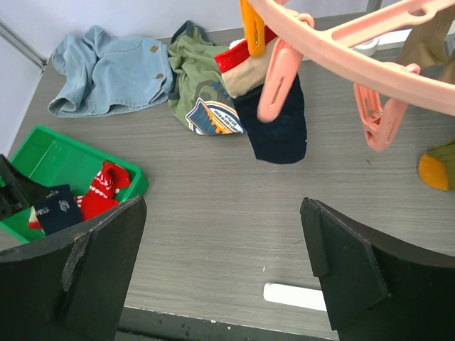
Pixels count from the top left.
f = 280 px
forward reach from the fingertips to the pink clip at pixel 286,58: 0.08 m.
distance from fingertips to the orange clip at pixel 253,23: 0.14 m.
